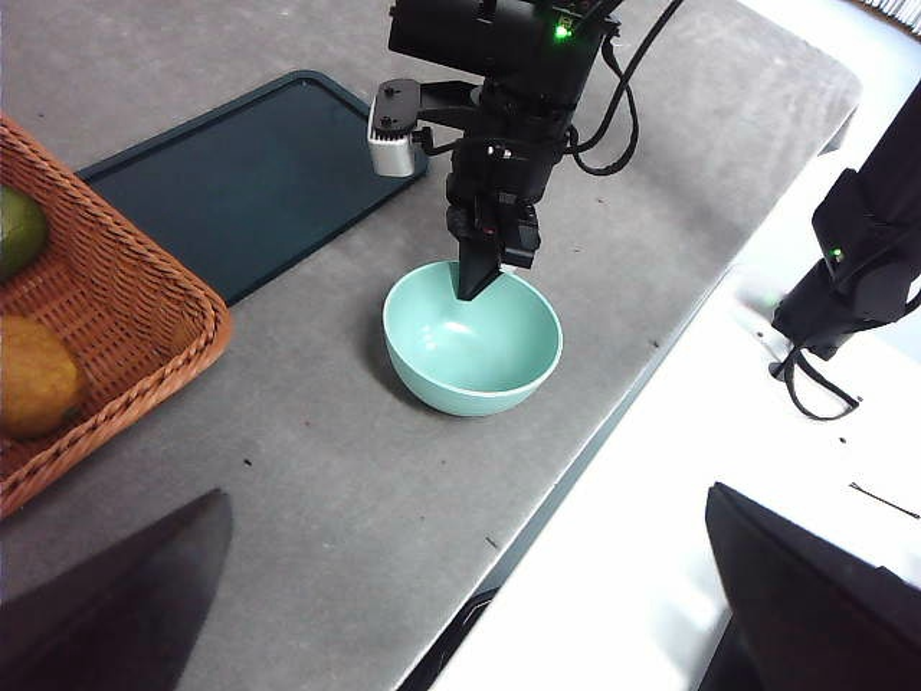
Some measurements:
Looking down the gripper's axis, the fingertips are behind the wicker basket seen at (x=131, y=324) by 0.29 m.
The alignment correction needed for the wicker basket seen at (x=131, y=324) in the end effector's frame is 0.22 m left and 0.06 m down.
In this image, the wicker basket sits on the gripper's left.
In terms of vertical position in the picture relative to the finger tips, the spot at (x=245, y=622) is further down.
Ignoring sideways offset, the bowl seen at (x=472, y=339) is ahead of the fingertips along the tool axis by 0.35 m.
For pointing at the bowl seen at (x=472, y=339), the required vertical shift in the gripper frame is down.
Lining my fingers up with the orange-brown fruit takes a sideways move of 0.23 m left.
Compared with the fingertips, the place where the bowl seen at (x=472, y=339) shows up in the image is higher.
